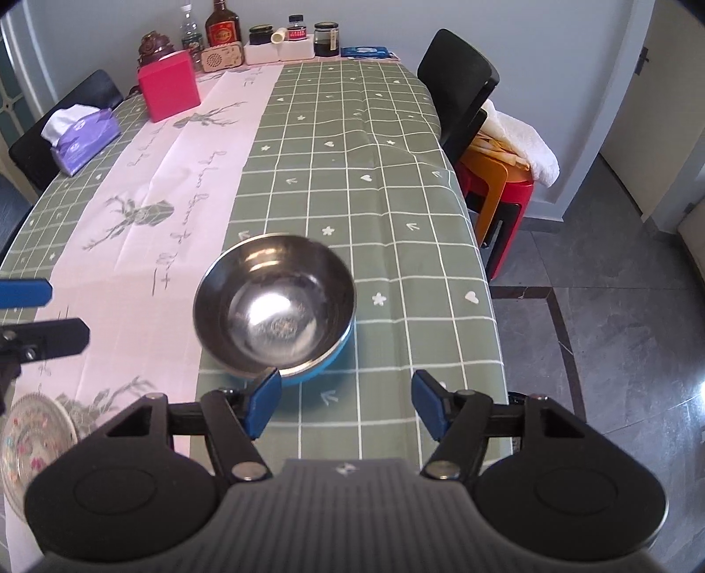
Answer this for the image: the black chair at 458,83 closer to the camera than the blue outer shell at 274,309?
A) Yes
B) No

B)

Give me the direct distance from the black chair at 458,83 to the blue outer shell at 274,309.
A) 791 mm
B) 530 mm

B)

How far away from the viewer does point 560,294 sit?
A) 449 mm
B) 1231 mm
C) 743 mm
D) 271 mm

B)

how far away is point 445,32 from the camera in this shot
A) 1023 mm
B) 580 mm
C) 1804 mm
D) 3184 mm

B)

Give me the range from the camera to point 311,108.
A) 263 mm
B) 382 mm
C) 555 mm

C)

